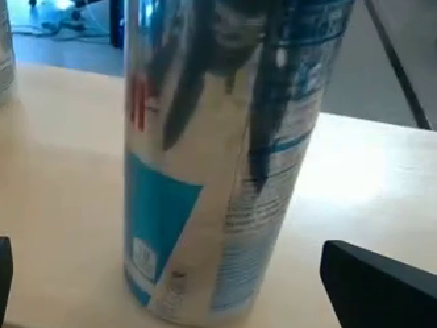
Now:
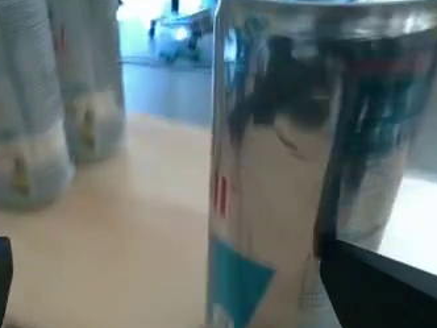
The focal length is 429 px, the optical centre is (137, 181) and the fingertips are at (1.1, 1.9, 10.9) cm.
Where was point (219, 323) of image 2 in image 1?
[139, 257]
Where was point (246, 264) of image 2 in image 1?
[169, 183]
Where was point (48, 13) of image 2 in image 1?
out of view
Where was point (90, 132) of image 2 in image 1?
out of view
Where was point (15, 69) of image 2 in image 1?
out of view
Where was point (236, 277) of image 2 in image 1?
[157, 202]
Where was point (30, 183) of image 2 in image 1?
out of view
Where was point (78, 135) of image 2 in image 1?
out of view
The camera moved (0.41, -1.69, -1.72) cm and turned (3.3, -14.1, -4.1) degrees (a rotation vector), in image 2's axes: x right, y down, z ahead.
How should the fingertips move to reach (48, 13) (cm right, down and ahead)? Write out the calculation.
In image 1: out of view, so can't triangulate
Depth ≈ 21.6 cm
Right of the camera = (x − centre x) × depth / focal length = (48 − 137) × 21.6 / 429 = -4.5 cm
Down from the camera = (y − centre y) × depth / focal length = (13 − 181) × 21.6 / 429 = -8.5 cm
Offset = (right, down, depth) − fingertips = (-4.5, -8.5, 21.6) − (1.1, 1.9, 10.9) = (-5.6, -10.4, 10.7) cm
Is that point where the fingertips would close? no
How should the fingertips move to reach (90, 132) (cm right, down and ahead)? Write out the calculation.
In image 1: out of view, so can't triangulate
Depth ≈ 27.4 cm
Right of the camera = (x − centre x) × depth / focal length = (90 − 137) × 27.4 / 429 = -3.0 cm
Down from the camera = (y − centre y) × depth / focal length = (132 − 181) × 27.4 / 429 = -3.1 cm
Offset = (right, down, depth) − fingertips = (-3.0, -3.1, 27.4) − (1.1, 1.9, 10.9) = (-4.1, -5.0, 16.5) cm
Is that point where the fingertips would close? no
